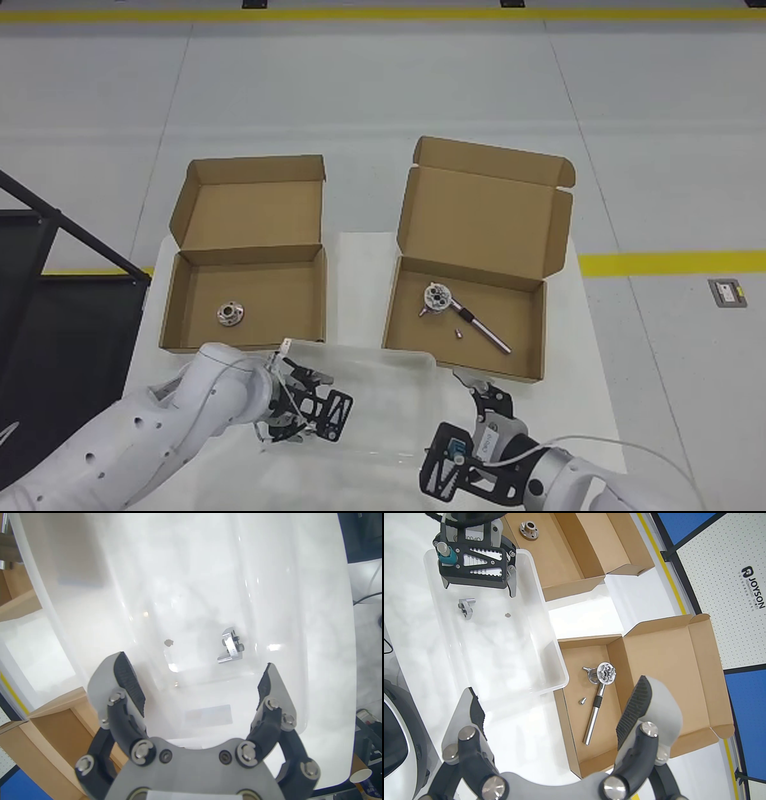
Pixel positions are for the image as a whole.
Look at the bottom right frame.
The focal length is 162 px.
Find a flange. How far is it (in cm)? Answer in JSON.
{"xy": [528, 529], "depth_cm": 43.1}
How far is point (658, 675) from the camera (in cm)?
44.7
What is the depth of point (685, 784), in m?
1.195
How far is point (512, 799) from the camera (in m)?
0.054
